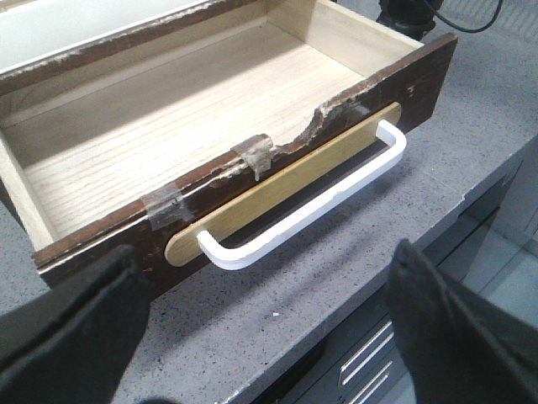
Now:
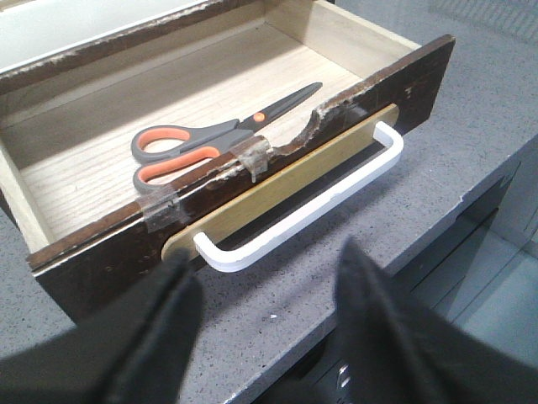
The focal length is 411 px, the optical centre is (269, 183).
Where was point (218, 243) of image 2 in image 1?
[221, 241]
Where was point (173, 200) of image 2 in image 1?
[177, 198]
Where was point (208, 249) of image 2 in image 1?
[211, 247]
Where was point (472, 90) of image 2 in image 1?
[473, 89]
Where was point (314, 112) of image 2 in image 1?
[317, 110]
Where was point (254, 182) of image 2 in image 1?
[257, 180]
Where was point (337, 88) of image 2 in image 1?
[340, 87]
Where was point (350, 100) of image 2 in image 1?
[353, 98]
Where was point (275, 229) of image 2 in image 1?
[278, 227]
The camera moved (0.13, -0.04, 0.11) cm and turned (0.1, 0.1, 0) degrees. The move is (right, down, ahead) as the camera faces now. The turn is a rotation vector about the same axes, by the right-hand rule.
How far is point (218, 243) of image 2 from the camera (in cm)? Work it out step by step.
Match in image 1: (221, 241)
Lens distortion: small
Corrected for the turn = (221, 241) rotated by (-0.1, -0.1, 0) degrees = (220, 242)
Disparity in x = 220 - 218 = 2 px, too small to triangulate
Depth ≈ 25.6 cm
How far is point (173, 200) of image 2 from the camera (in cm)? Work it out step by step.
Match in image 1: (177, 198)
Lens distortion: small
Corrected for the turn = (177, 198) rotated by (-0.1, -0.1, 0) degrees = (176, 199)
Disparity in x = 176 - 173 = 3 px, too small to triangulate
Depth ≈ 21.6 cm
